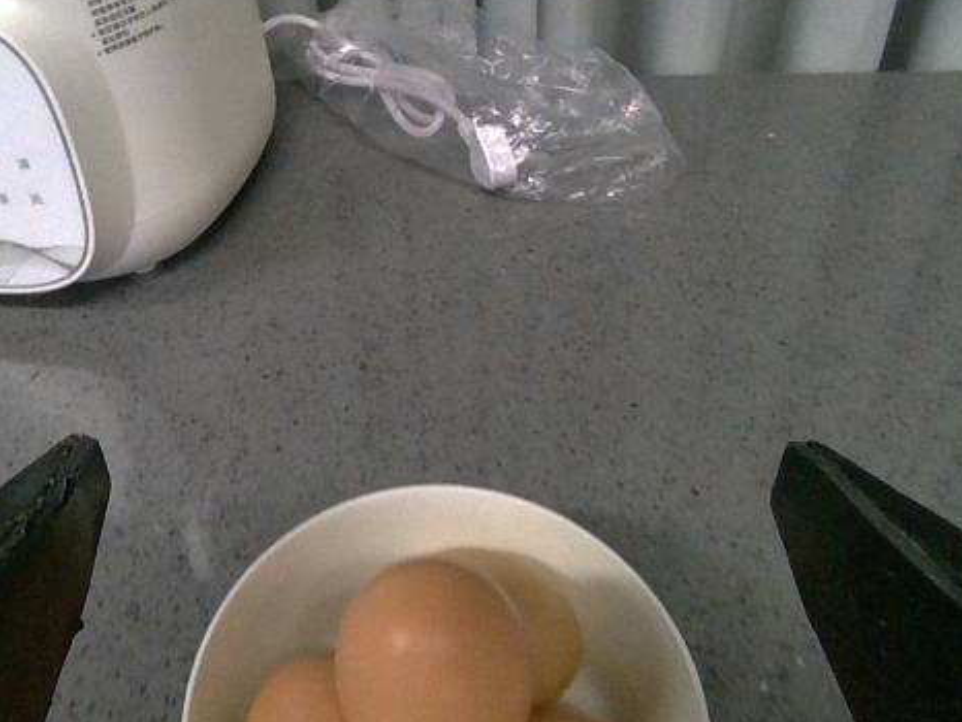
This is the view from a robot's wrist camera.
Prompt: Say the move that gets the fingers lined up with the egg at <432, 663>. Measure in cm. Reply in plain English.
Response: Move the gripper 0.6 cm right and 7.8 cm down.

Prompt: My fingers need to get to the bowl at <300, 547>. Left or right, up or down, forward or back, by how much each (cm)? Reply in plain English.
Response: Should be 2.5 cm left, 10.7 cm down and 8.2 cm forward.

Prompt: How far forward until the jaws are level with the egg at <432, 663> (cm)? Reply in plain English.
Response: 2.7 cm more.

